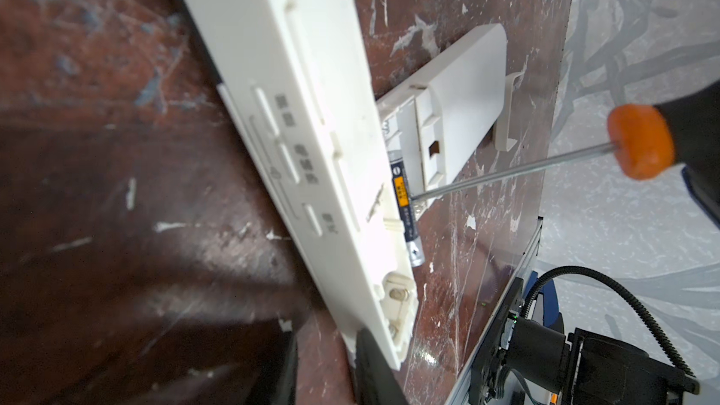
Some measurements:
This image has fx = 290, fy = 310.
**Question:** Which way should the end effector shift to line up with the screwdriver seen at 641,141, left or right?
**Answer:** right

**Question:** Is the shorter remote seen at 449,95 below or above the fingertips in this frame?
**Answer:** above

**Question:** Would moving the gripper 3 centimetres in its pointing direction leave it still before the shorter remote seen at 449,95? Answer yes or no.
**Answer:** yes

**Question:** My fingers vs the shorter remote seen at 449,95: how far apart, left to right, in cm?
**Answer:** right: 5.4 centimetres

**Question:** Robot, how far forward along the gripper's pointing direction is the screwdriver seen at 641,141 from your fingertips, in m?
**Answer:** 0.012 metres

